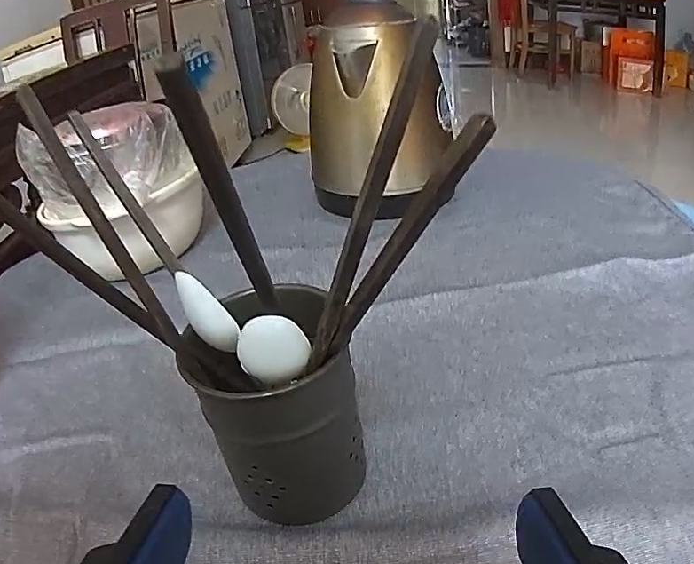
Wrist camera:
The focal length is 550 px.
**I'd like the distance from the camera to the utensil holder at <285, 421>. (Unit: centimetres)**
20.9 centimetres.

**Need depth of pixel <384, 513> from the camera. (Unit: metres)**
0.250 metres.

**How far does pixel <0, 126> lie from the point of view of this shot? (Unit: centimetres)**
54.9 centimetres.

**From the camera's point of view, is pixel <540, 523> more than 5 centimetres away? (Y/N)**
Y.

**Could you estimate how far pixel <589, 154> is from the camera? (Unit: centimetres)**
225.5 centimetres.

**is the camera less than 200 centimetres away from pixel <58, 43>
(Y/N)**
Y.

